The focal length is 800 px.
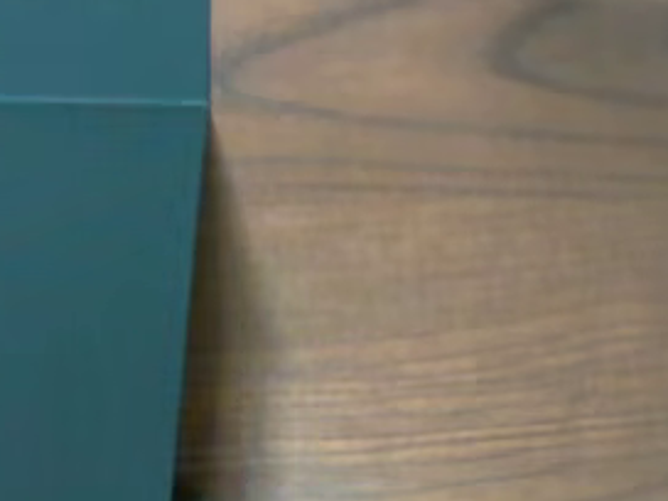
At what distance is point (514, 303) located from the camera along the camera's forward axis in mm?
351

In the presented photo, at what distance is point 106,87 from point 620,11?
0.237m

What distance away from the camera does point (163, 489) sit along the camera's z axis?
0.871 ft

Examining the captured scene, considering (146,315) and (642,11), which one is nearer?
(146,315)

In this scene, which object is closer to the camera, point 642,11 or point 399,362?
point 399,362

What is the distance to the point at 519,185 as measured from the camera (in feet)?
1.179

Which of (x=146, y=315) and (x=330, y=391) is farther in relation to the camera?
(x=330, y=391)

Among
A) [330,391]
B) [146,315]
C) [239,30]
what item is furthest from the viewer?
[239,30]

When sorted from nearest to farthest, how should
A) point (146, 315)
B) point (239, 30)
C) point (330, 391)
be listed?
point (146, 315) < point (330, 391) < point (239, 30)

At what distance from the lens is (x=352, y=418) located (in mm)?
344

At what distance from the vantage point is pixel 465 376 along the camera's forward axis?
34.7cm

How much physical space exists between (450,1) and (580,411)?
198 mm

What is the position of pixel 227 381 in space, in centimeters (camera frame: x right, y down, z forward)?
(-4.4, 5.6, 34.7)

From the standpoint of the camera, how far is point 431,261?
0.354 m

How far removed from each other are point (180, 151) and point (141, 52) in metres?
0.051

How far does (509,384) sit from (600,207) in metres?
0.093

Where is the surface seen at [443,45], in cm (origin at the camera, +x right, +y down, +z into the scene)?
(5.1, -9.4, 36.9)

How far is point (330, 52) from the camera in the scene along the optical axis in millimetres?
369

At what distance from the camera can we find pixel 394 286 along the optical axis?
0.353 meters

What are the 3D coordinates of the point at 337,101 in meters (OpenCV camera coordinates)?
(0.003, -0.066, 0.365)

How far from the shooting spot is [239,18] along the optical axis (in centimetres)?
37.1

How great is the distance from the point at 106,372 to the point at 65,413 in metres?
0.019

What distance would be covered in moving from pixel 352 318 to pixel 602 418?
12.2cm
